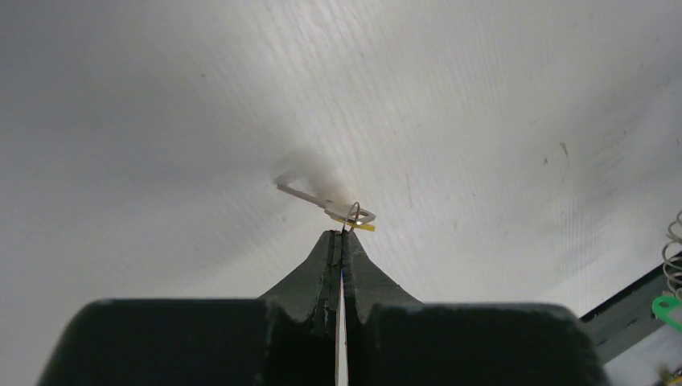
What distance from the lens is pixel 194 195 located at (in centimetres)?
17.4

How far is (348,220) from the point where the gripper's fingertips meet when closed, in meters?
0.050

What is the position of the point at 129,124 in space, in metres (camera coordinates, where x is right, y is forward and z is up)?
(-0.094, 0.149, 0.031)

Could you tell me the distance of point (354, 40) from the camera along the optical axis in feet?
0.537

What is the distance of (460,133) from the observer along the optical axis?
8.17 inches

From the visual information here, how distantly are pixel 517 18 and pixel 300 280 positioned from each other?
0.182 m

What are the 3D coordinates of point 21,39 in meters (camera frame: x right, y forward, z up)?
(-0.118, 0.126, 0.057)

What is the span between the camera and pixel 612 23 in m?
0.206

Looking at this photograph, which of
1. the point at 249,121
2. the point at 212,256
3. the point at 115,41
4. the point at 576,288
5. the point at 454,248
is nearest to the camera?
the point at 115,41

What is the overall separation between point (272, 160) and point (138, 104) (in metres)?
0.063

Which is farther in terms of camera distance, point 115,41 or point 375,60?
point 375,60

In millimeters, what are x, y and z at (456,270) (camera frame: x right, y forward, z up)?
(84, 265, -57)

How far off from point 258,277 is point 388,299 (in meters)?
0.149

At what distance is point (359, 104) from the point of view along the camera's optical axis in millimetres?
179

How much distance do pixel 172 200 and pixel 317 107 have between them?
0.085 metres

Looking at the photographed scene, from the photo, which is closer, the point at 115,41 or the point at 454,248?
the point at 115,41

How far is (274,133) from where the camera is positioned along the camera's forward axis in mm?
172

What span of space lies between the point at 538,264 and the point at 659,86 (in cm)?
15.6

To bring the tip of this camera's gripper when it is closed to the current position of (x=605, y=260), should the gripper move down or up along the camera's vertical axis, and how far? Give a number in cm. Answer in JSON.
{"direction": "down", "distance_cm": 4.3}

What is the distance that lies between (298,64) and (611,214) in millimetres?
297

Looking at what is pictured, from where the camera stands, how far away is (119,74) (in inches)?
5.50

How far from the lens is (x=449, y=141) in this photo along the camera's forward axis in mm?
209

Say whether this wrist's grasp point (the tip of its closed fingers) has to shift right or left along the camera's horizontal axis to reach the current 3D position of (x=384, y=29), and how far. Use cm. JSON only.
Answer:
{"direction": "right", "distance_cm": 2.0}

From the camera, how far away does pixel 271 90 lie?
0.162 meters

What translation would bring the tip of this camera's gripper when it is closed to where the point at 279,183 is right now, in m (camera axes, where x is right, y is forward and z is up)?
(-0.034, 0.036, 0.025)

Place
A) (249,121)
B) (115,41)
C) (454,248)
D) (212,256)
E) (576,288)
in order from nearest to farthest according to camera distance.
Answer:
(115,41), (249,121), (212,256), (454,248), (576,288)

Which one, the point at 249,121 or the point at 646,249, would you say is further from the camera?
the point at 646,249
